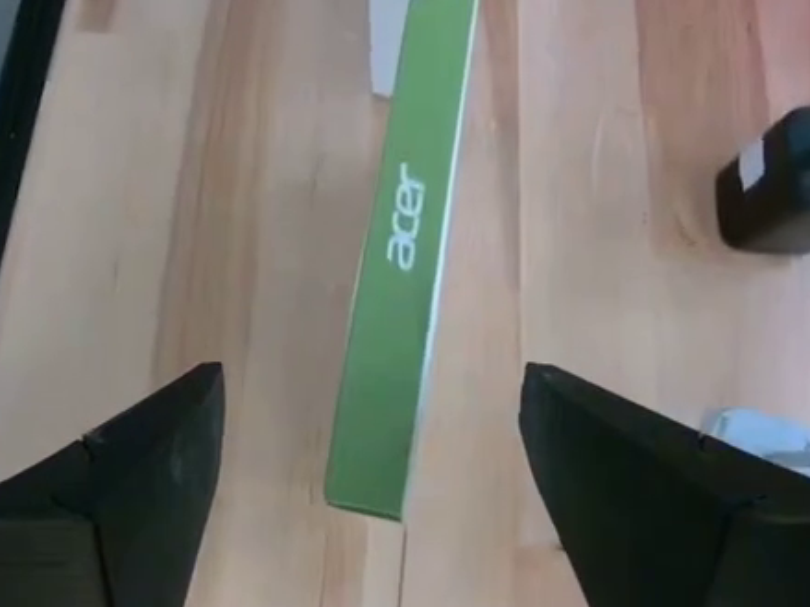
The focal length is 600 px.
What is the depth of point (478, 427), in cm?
19.3
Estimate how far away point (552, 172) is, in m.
0.215
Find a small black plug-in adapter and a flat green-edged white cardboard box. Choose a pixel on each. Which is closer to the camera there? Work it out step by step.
Small black plug-in adapter: at (809, 174), depth ~ 16.6 cm
Flat green-edged white cardboard box: at (399, 257), depth ~ 12.1 cm
Depths: 12.1 < 16.6
Closer: flat green-edged white cardboard box
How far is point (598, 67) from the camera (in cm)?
22.5
